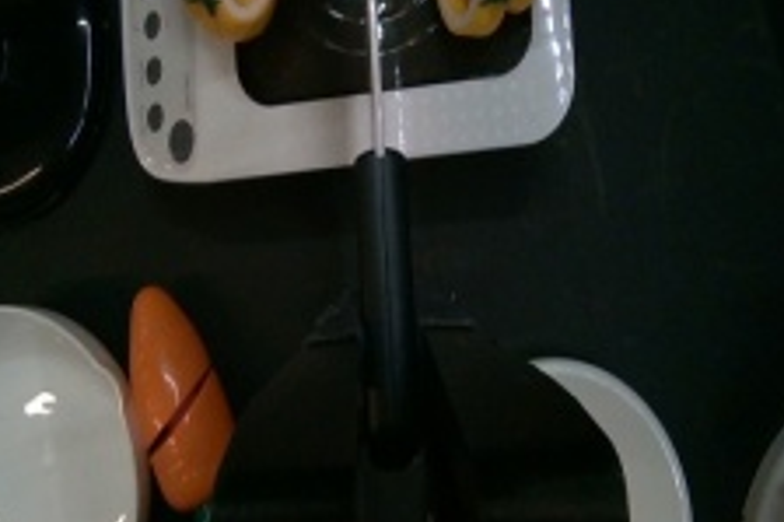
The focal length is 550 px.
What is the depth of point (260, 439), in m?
0.079
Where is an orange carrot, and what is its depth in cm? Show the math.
Location: (180, 387)
Endpoints: (133, 406), (218, 385)
Span in the image = sqrt((218 - 133)^2 + (406 - 385)^2) = 88 px
Real span ≈ 3.3 cm
Distance from the camera = focal length * real span / span in the image = 550 * 3.3 / 88 = 20.6 cm
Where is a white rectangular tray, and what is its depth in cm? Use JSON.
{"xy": [348, 131], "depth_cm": 20.9}
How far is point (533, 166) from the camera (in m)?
0.226
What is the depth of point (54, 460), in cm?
23.0
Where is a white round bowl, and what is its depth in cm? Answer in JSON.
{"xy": [8, 488], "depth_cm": 23.2}
